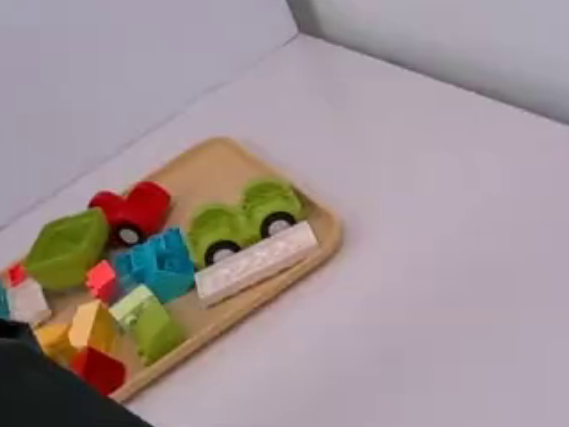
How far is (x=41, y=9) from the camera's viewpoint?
2.395 ft

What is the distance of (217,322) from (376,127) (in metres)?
0.247

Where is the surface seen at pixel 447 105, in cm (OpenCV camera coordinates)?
(14.2, -9.3, 61.4)

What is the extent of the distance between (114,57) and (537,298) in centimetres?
54.9

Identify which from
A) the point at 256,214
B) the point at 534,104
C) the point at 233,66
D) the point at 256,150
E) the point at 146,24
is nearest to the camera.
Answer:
the point at 256,214

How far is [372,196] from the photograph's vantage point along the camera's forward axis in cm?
55.3

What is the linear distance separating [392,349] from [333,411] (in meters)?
0.054

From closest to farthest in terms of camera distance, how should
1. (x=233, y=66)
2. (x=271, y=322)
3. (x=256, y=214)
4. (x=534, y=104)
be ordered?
1. (x=271, y=322)
2. (x=256, y=214)
3. (x=534, y=104)
4. (x=233, y=66)

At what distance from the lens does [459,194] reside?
51.2cm

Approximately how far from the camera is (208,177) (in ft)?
2.214

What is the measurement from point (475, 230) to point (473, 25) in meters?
0.215

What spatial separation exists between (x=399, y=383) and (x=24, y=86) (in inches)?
21.22

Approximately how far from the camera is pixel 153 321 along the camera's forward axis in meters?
0.486

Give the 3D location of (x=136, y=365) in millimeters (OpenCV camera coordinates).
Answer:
(-107, 111, 502)

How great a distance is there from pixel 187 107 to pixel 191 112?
2.0 cm

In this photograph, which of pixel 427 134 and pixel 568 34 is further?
pixel 427 134

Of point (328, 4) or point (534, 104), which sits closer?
point (534, 104)

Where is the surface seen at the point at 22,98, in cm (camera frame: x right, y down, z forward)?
(-27.7, -12.0, 75.0)

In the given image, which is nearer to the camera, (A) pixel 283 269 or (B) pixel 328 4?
(A) pixel 283 269

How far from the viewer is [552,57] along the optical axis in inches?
21.13

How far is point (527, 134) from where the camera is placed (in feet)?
1.759

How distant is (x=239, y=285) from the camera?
51.1 cm

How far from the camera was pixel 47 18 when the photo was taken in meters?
0.734
